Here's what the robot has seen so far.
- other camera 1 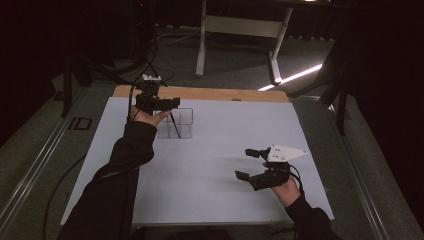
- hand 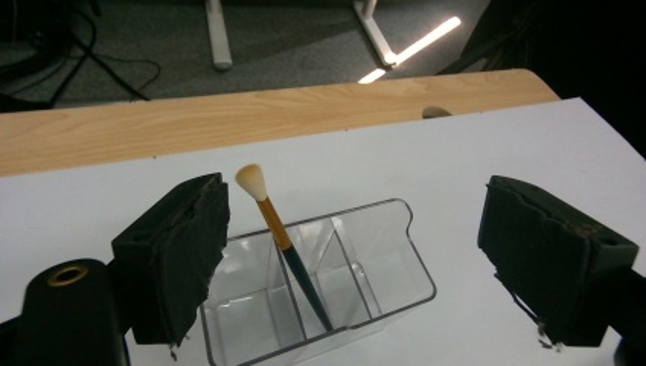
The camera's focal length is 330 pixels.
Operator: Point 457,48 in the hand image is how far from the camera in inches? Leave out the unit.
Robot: 67.1
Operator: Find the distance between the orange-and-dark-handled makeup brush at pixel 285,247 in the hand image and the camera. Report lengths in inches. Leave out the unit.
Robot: 7.1
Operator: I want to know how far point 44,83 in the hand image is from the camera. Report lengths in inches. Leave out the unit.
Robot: 44.7
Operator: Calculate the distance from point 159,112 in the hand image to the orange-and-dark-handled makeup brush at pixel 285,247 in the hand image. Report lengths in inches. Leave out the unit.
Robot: 10.8
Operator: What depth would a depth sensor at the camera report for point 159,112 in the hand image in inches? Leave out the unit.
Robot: 14.5
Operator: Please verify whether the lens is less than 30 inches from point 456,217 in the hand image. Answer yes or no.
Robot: Yes
